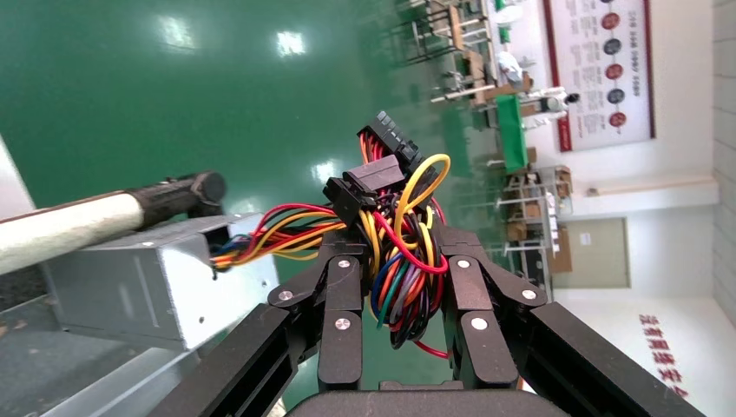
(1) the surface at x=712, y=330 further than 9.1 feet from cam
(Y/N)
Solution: Y
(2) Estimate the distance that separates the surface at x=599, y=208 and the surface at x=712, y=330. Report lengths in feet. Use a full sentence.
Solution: The direct distance between the surface at x=599, y=208 and the surface at x=712, y=330 works out to 6.6 feet.
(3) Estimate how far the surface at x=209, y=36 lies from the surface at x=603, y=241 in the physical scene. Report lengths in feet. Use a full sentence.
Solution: A string stretched from the surface at x=603, y=241 to the surface at x=209, y=36 would measure 19.9 feet.
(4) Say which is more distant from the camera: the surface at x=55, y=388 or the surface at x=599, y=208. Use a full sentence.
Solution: Of the surface at x=55, y=388 and the surface at x=599, y=208, the one farther from the camera is the surface at x=599, y=208.
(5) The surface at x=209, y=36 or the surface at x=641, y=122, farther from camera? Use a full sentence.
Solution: Between the surface at x=209, y=36 and the surface at x=641, y=122, the more distant from the lens is the surface at x=641, y=122.
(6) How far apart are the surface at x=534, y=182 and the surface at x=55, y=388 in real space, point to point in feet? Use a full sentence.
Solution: The surface at x=534, y=182 and the surface at x=55, y=388 are 19.9 feet apart.
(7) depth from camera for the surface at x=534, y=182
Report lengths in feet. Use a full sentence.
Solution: The estimated depth of the surface at x=534, y=182 from the camera is 18.7 feet.
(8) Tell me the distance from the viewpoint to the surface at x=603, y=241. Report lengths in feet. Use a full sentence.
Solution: The surface at x=603, y=241 appears at a camera distance of 18.7 feet.
